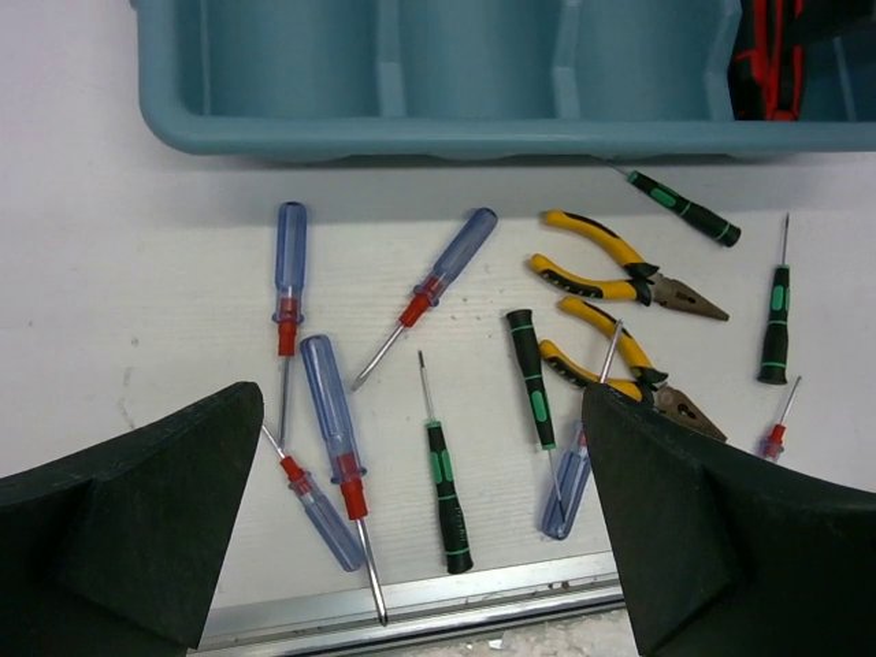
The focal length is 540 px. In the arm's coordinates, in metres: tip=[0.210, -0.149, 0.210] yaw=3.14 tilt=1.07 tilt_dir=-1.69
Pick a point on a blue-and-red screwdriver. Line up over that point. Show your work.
Blue-and-red screwdriver: at (482, 222)
Spot straight below the gripper: (371, 413)
Gap right in the picture ≈ 0.074 m
Gap up in the picture ≈ 0.132 m
Picture right, in the arm's axes = (cos(yaw), sin(yaw)) = (cos(3.14), sin(3.14)) = (-1.000, 0.002)
Picture up, in the arm's axes = (-sin(yaw), cos(yaw)) = (-0.002, -1.000)
Move = gap right × picture right + gap up × picture up = 0.074 × (-1.000, 0.002) + 0.132 × (-0.002, -1.000) = (-0.074, -0.132) m
Target = tip + move = (0.210, -0.149) + (-0.074, -0.132) = (0.136, -0.281) m
Length of the move = √((-0.074)² + (-0.132)²) = 0.151 m
Lined up already (within 0.02 m)? 0.151 ≥ 0.02, so no
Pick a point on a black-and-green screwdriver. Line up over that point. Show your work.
Black-and-green screwdriver: at (774, 355)
Spot straight below the gripper: (371, 413)
Gap right in the picture ≈ 0.307 m
Gap up in the picture ≈ 0.043 m
Picture right, in the arm's axes = (cos(yaw), sin(yaw)) = (cos(3.14), sin(3.14)) = (-1.000, 0.002)
Picture up, in the arm's axes = (-sin(yaw), cos(yaw)) = (-0.002, -1.000)
Move = gap right × picture right + gap up × picture up = 0.307 × (-1.000, 0.002) + 0.043 × (-0.002, -1.000) = (-0.307, -0.042) m
Target = tip + move = (0.210, -0.149) + (-0.307, -0.042) = (-0.097, -0.191) m
Length of the move = √((-0.307)² + (-0.042)²) = 0.310 m
Lined up already (within 0.02 m)? 0.310 ≥ 0.02, so no
